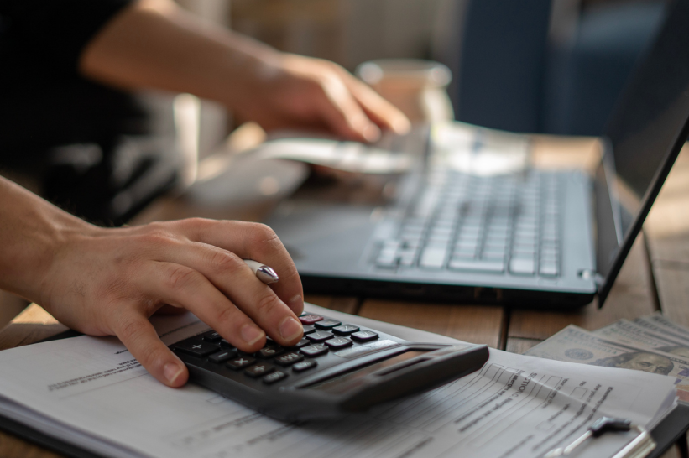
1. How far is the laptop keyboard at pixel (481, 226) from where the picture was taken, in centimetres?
66.4 centimetres.
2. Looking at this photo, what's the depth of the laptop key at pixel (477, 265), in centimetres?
58.6 centimetres.
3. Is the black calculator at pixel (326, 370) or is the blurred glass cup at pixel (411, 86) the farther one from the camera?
The blurred glass cup.
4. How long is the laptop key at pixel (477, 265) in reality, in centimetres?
3.7 centimetres.
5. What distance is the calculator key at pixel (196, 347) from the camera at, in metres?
0.477 metres.
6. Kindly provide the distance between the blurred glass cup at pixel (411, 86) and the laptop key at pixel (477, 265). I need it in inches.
14.8 inches.
